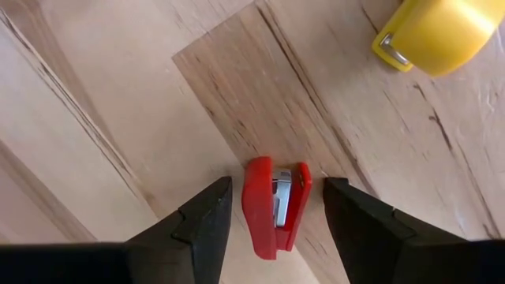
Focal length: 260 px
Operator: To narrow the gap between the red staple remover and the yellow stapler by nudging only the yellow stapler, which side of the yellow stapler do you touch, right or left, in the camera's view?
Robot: Right
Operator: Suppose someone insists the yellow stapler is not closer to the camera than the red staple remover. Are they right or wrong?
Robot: Wrong
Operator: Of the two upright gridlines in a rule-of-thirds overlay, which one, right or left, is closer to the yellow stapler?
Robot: Right
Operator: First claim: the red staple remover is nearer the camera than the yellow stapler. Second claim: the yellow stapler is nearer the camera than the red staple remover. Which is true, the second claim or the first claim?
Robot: The second claim
